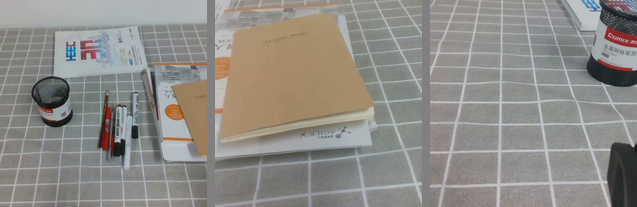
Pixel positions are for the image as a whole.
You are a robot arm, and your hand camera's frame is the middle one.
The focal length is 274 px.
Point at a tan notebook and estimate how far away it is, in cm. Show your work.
Pixel: (290, 73)
Endpoints: (227, 85), (355, 64)
Size in the image = √((355 − 227)² + (85 − 64)²) = 130 px
Real size ≈ 13.8 cm
Distance from the camera = focal length × real size / size in the image = 274 × 13.8 / 130 = 29.1 cm
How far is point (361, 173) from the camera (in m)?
0.256
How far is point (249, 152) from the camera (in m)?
0.255
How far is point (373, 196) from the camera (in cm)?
23.8
